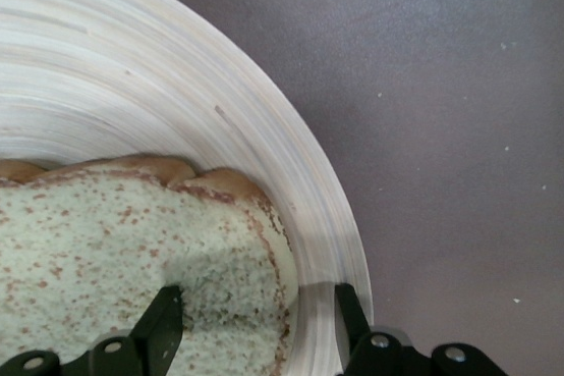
Work out how far left or right the bread seen at (67, 252) is from the claw. (Unit: inches) No need to be exact. Don't use digits.
left three inches

Next target the plate seen at (82, 65): what gripper-frame move gets the fingertips there, in inches? No need to be exact. Don't use digits.
left three inches, up four inches, back zero inches

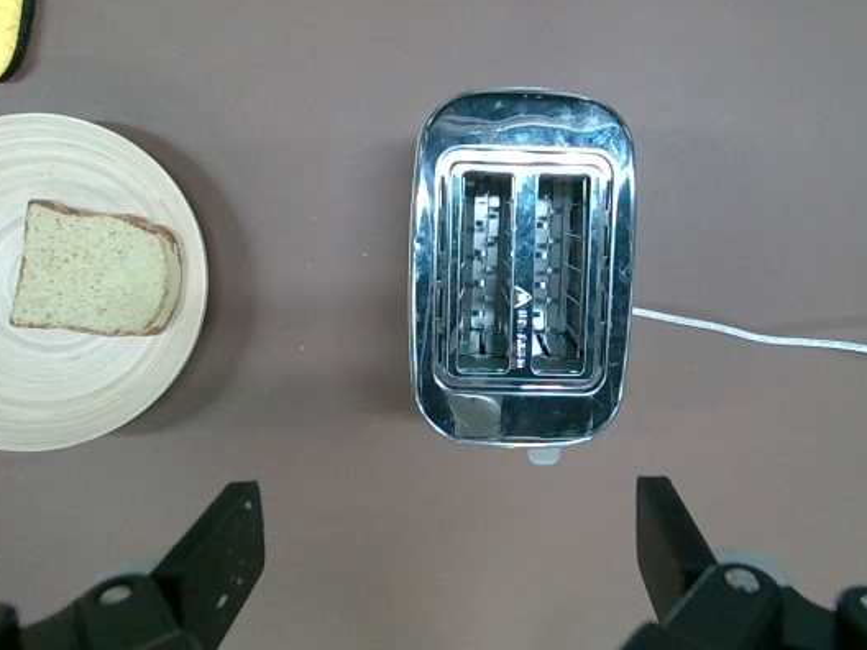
Next target the toaster seen at (522, 197): what gripper-frame move gets the fingertips there, in inches? No need to be exact. Don't use digits.
right one inch, up three inches, forward eleven inches

